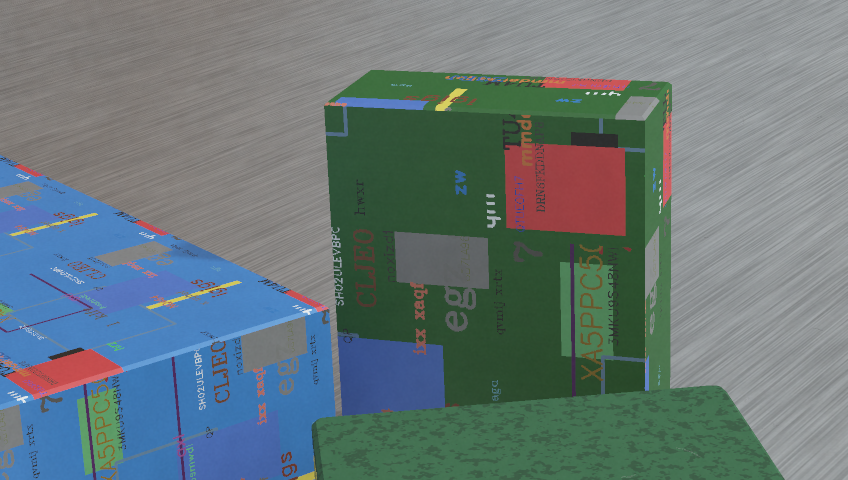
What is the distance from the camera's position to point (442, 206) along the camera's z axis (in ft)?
1.373

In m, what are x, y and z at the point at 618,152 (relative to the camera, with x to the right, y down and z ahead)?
(0.042, -0.019, 0.401)

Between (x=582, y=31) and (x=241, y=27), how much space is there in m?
0.171

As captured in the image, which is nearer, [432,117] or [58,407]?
[58,407]

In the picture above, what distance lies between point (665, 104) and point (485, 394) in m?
0.079

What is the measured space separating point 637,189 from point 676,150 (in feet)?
0.958

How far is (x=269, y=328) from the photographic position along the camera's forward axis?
39.8cm

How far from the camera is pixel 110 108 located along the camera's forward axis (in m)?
0.780

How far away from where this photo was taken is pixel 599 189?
0.405 meters

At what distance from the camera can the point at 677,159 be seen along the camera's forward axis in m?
0.679

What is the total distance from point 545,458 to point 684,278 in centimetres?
20.9

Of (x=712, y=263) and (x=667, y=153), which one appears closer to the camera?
(x=667, y=153)

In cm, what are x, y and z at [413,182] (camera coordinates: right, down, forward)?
(-0.2, -1.3, 41.9)

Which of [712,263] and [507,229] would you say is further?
[712,263]

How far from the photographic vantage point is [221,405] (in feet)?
1.295

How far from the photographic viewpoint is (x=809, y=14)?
2.940ft

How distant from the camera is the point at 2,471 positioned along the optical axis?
0.365 meters
